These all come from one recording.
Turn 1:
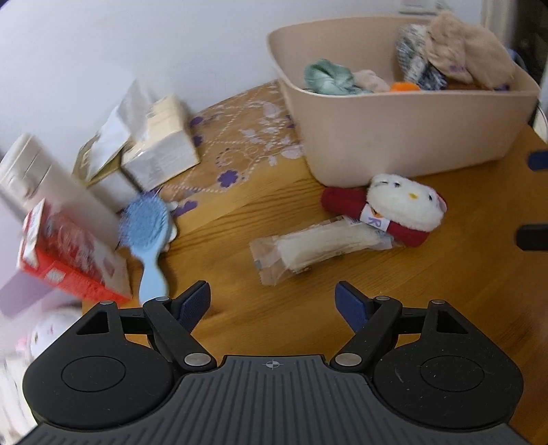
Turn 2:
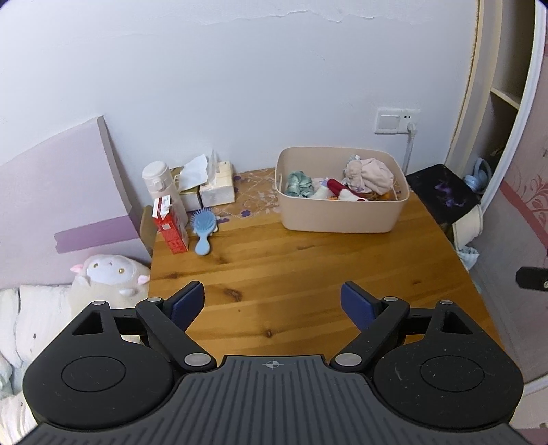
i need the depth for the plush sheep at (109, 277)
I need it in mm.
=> 548 mm
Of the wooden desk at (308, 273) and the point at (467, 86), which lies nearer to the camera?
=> the wooden desk at (308, 273)
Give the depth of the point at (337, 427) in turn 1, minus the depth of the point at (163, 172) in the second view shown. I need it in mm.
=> -439 mm
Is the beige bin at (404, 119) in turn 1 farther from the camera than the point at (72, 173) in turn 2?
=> no
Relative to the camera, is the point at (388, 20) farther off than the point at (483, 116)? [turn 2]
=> no
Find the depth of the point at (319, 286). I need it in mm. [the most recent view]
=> 481 mm
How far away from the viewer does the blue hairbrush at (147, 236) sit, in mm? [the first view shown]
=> 225 mm
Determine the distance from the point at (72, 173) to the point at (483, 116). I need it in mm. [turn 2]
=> 1448 mm
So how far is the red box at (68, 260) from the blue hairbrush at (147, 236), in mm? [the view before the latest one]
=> 87 mm
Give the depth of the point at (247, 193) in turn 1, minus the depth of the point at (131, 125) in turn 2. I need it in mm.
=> -293 mm
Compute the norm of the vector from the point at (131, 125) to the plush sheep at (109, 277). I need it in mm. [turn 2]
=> 399 mm
